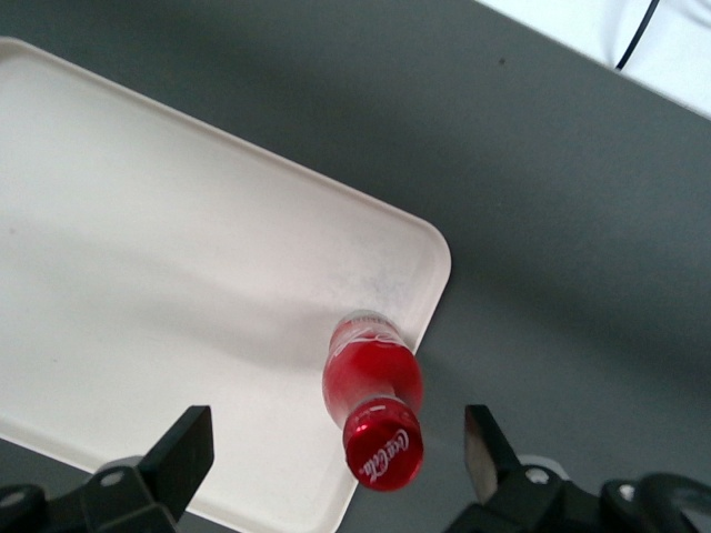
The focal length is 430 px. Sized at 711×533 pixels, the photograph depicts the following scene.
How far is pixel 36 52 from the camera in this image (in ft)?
1.021

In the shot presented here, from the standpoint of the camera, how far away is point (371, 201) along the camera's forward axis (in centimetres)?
32.4

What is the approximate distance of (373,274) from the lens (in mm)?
328

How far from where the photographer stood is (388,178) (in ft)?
1.077

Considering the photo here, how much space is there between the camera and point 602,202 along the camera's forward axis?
0.338 meters

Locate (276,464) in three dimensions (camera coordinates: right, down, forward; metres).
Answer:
(-0.065, 0.151, 0.326)

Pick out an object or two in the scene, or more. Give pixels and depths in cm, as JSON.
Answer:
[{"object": "coke bottle", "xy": [373, 405], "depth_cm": 15.2}]

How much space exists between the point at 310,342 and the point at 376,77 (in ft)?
0.685

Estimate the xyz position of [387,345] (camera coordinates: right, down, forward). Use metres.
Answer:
(0.013, 0.039, 0.213)

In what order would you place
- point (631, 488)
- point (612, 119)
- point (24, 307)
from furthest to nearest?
point (612, 119)
point (24, 307)
point (631, 488)

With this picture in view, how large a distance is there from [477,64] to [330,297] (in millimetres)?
213

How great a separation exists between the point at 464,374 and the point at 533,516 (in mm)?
261

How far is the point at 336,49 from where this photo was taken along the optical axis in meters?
0.324

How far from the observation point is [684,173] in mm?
342

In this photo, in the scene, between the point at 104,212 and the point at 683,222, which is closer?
the point at 104,212

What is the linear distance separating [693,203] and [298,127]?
32.2cm

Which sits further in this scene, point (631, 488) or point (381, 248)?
point (381, 248)

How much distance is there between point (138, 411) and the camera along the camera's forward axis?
0.319 meters
